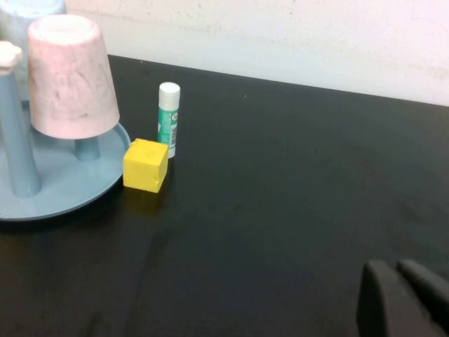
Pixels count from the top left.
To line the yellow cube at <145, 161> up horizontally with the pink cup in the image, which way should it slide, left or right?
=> Left
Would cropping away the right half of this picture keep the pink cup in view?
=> Yes
